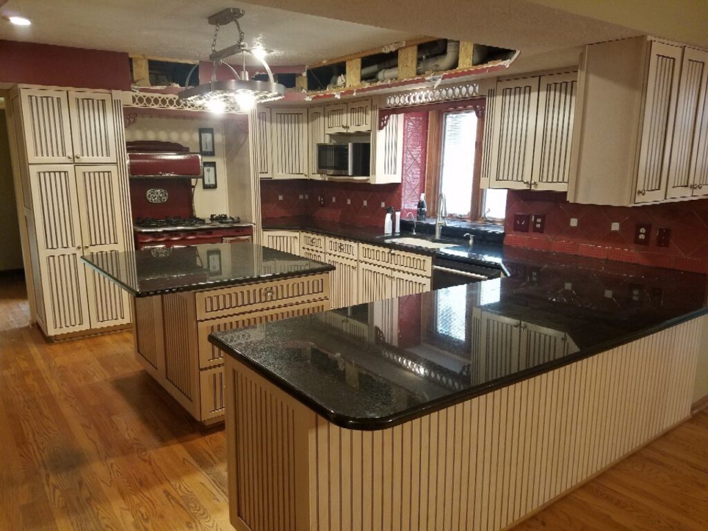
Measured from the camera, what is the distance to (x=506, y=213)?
13.3ft

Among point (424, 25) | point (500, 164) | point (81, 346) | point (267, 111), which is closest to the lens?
point (424, 25)

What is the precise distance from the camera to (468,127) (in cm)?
465

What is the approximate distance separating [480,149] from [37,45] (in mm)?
3714

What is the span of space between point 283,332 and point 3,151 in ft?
21.6

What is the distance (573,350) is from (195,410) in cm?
210

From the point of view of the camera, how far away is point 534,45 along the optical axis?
2.50 m

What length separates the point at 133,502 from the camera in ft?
7.79

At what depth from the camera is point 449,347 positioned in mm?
1822

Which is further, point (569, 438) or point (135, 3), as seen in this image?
point (135, 3)

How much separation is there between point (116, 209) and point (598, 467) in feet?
13.6

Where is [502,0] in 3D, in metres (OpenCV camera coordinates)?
(0.52, -0.93, 1.81)

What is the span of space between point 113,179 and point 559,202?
12.1ft

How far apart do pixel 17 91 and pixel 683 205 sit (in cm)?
485

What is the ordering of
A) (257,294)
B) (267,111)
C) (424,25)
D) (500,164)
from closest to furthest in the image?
1. (424,25)
2. (257,294)
3. (500,164)
4. (267,111)

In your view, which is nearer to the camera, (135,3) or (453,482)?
(453,482)

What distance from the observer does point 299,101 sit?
5.24 m

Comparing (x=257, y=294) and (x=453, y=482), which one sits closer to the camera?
(x=453, y=482)

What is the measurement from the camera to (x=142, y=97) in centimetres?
457

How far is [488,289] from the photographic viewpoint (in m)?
2.69

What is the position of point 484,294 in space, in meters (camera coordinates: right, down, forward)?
(0.65, 0.14, 2.58)

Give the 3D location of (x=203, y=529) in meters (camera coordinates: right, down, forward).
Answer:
(-0.64, 1.12, 2.20)

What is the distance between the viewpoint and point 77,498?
2.40m
